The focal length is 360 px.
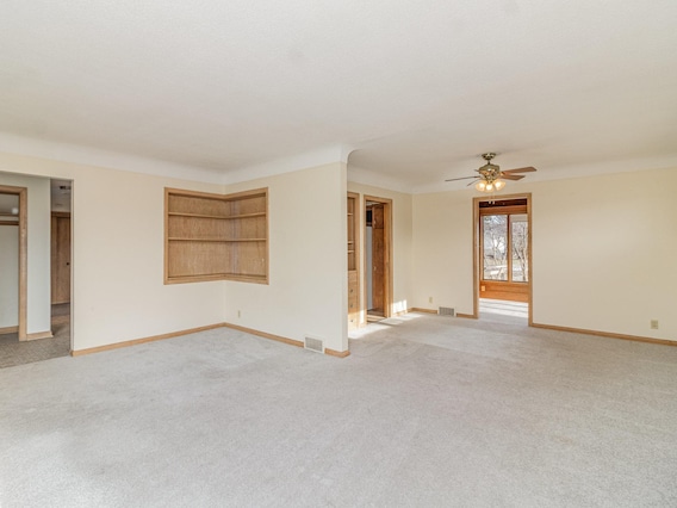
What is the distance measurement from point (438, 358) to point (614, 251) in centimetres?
317

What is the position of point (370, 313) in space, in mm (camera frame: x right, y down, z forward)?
(588, 1123, 6843)

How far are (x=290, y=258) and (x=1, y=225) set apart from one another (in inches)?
171

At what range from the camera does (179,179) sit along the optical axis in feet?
16.7

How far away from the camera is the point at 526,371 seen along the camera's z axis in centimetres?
370

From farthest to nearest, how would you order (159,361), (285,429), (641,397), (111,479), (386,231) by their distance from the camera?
1. (386,231)
2. (159,361)
3. (641,397)
4. (285,429)
5. (111,479)

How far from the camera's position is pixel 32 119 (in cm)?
317

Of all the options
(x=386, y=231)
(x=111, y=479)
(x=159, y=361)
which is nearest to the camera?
(x=111, y=479)

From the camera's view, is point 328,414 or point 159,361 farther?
point 159,361

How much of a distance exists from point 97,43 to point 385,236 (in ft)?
16.8

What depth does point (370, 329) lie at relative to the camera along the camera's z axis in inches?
217

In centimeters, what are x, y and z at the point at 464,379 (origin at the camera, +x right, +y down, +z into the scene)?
(119, 120, 346)

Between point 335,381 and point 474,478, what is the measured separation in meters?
1.60

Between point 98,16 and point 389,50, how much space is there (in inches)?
61.9

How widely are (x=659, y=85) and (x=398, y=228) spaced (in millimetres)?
4218

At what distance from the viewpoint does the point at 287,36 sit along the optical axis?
1.99 metres

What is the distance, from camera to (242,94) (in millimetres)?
2737

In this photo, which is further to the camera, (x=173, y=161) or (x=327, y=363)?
(x=173, y=161)

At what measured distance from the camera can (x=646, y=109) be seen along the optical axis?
126 inches

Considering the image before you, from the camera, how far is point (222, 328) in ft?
18.1

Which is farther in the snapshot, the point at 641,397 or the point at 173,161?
the point at 173,161

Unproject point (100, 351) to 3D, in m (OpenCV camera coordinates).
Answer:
(-2.90, 1.18, 4.25)

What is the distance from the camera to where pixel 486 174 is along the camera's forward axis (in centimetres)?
463
